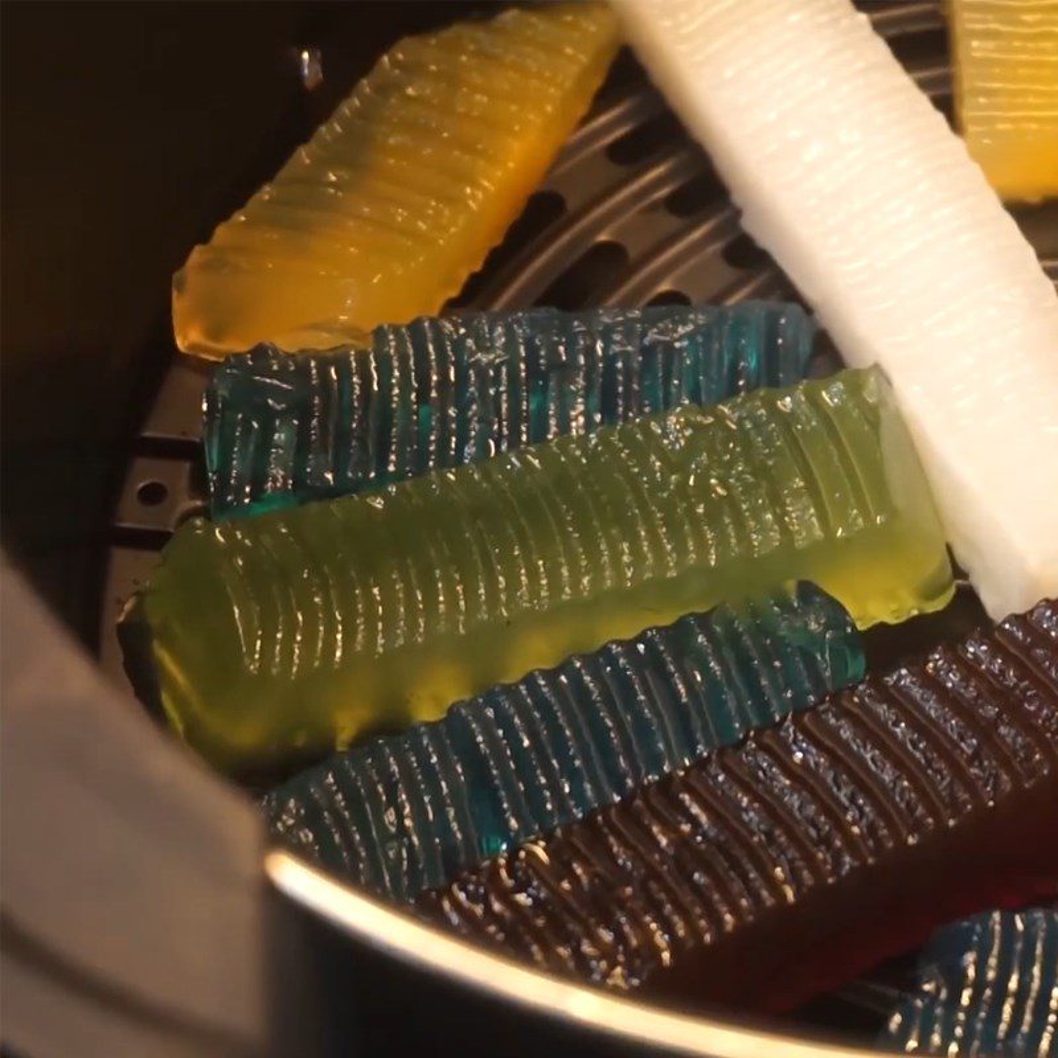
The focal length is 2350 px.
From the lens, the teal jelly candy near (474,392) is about 22.8 cm away.
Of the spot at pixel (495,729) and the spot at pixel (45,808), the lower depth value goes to the spot at pixel (45,808).
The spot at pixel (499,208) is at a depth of 24.3 cm.
